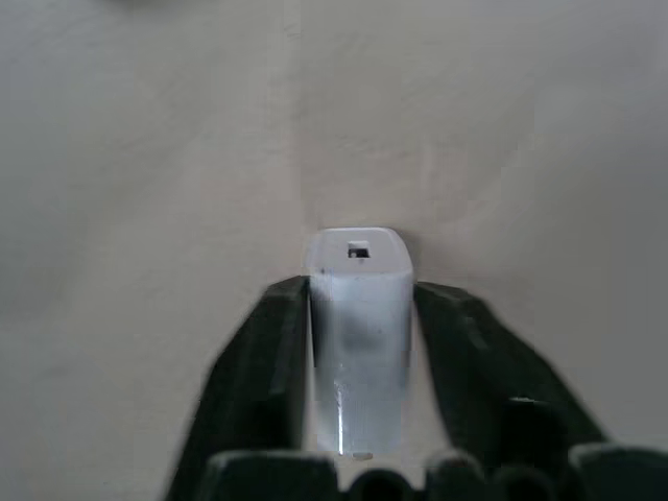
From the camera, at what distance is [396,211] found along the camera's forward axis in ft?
0.391

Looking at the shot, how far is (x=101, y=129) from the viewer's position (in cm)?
11.1

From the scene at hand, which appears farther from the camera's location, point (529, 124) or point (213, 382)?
point (529, 124)

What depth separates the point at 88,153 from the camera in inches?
4.44

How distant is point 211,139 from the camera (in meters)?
0.112

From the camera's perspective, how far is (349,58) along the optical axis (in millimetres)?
105

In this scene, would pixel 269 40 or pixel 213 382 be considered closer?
pixel 213 382

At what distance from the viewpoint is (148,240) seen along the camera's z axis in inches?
4.77

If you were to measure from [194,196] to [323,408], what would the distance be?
67mm

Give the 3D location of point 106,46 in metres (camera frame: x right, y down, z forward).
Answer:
(-0.056, -0.052, 0.104)

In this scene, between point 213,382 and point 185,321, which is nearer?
point 213,382

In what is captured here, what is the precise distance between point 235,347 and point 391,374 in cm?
3.9

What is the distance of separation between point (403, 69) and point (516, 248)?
61 millimetres

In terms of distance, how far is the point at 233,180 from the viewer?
0.116 m

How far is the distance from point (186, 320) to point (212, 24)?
8.5 cm

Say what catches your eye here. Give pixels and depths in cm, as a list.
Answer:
- white charger (358,313): 8.8 cm

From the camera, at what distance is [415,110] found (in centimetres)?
11.0

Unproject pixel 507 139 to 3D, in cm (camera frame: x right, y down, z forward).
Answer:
(5.0, -3.1, 11.3)
